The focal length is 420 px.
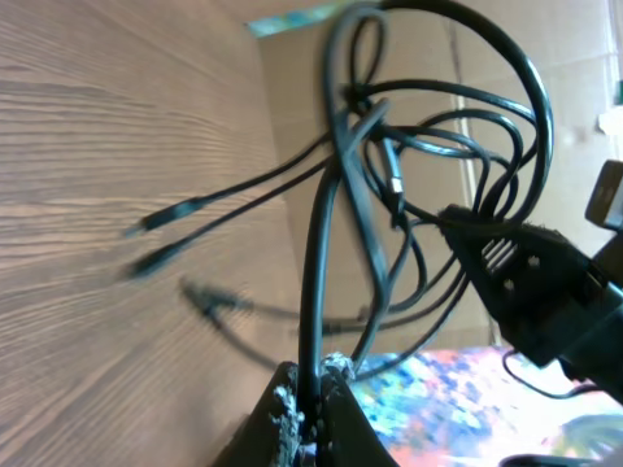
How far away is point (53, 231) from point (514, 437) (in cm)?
109.4

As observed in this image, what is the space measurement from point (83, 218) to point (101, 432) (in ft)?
0.676

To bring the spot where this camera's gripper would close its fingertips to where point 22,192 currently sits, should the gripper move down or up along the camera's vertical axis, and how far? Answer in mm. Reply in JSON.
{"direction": "up", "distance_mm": 68}

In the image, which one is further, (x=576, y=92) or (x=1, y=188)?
(x=576, y=92)

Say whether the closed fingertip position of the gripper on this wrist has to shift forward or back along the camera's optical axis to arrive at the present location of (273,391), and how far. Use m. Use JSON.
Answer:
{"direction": "back", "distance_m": 0.019}

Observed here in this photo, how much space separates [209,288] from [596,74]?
2.922 ft

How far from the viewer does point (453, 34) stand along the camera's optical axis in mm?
931

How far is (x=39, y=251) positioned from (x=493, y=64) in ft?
3.042

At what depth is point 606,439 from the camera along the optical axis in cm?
96.9

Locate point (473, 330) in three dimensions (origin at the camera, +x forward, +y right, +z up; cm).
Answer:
(99.7, 38.3, -23.0)

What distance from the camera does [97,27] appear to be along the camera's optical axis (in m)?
0.476

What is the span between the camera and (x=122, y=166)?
483 mm

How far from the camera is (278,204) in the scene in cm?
100.2

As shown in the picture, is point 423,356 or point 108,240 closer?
point 108,240

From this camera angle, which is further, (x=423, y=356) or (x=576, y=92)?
(x=423, y=356)

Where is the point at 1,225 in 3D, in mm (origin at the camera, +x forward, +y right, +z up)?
(332, -245, 7)

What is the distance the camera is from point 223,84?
31.17 inches

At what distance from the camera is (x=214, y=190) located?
2.293 ft

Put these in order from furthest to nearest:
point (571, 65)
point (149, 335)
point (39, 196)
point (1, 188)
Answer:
point (571, 65) → point (149, 335) → point (39, 196) → point (1, 188)

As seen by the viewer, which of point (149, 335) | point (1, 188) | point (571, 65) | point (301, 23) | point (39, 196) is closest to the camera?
point (1, 188)

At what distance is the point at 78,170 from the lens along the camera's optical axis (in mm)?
417

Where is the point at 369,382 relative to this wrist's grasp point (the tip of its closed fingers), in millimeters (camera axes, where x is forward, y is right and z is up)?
(999, 150, -352)

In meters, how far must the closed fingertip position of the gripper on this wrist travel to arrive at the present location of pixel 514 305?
0.217

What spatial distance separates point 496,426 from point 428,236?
19.74 inches

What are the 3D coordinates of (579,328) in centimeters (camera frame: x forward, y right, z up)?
(24.2, 15.6, -5.5)

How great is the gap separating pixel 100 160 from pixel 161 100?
17.0cm

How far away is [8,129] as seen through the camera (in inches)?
13.76
